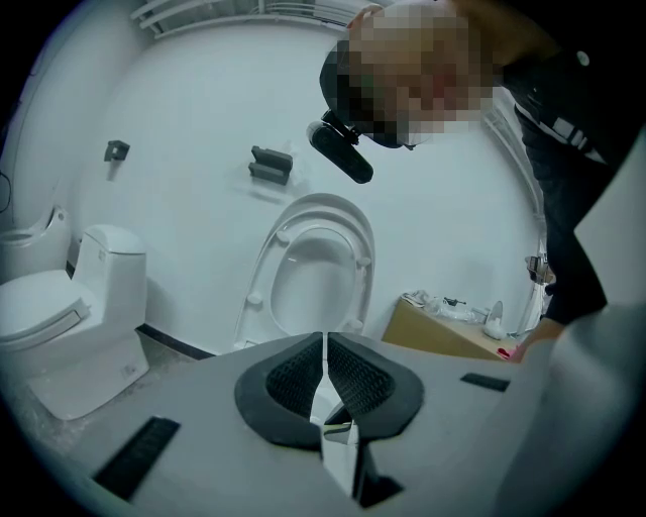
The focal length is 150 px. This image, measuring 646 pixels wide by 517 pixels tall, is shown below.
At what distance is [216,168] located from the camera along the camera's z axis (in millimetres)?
556

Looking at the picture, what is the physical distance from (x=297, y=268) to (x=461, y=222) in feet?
3.678

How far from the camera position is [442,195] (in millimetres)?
755

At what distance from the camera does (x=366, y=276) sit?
0.472m

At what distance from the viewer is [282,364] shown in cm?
6.5

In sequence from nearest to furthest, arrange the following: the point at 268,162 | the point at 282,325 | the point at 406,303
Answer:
the point at 282,325, the point at 268,162, the point at 406,303

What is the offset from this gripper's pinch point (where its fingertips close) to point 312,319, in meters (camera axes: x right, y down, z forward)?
(-0.043, 0.149, 0.368)

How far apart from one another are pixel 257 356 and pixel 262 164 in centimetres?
71.3

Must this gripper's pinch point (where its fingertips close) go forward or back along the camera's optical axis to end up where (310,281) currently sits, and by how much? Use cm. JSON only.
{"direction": "forward", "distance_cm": 37.6}

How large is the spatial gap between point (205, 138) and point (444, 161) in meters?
1.359

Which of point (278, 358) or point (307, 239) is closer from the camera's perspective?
point (278, 358)

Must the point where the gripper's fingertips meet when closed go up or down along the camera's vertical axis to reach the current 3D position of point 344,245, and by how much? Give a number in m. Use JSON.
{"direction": "up", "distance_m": 0.093}

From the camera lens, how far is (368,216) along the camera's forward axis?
0.707 metres

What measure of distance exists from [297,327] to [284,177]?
59.5 centimetres

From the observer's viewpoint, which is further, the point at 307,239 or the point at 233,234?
the point at 233,234

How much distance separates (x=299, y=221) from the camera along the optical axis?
17.60 inches

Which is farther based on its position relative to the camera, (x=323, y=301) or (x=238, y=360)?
(x=323, y=301)

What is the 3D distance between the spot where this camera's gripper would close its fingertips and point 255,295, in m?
0.357

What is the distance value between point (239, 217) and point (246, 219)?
1.37 inches

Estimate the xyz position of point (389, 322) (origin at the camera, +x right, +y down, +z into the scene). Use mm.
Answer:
(396, 388, 831)

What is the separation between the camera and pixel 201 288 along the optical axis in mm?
632

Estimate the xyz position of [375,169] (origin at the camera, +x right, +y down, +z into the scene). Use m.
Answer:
(0.261, -0.440, 0.666)

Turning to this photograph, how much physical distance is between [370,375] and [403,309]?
0.878 meters

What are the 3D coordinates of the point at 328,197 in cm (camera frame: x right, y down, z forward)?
(1.9, -21.0, 50.3)

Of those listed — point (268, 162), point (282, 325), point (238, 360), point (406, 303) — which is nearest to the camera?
point (238, 360)

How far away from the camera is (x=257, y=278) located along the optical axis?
1.352 feet

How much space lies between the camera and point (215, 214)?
600mm
